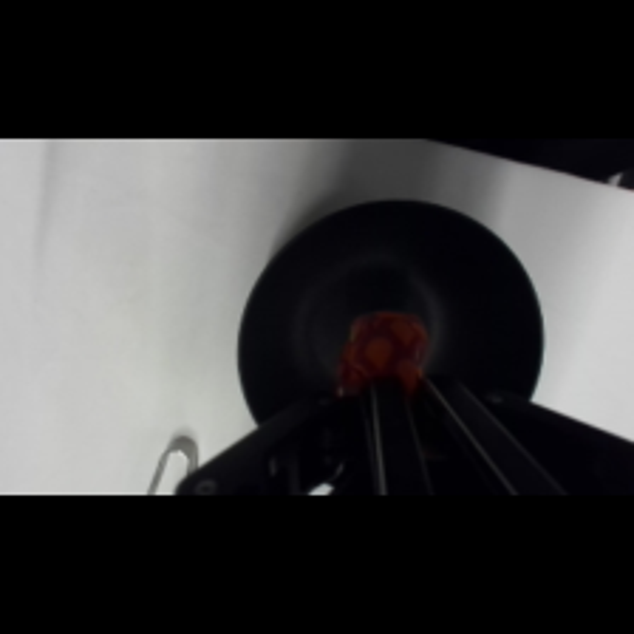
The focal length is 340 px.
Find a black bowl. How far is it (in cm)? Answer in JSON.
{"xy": [479, 307], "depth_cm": 22.8}
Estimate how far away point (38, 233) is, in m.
0.230
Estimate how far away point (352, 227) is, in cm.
20.3
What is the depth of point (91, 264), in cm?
23.5
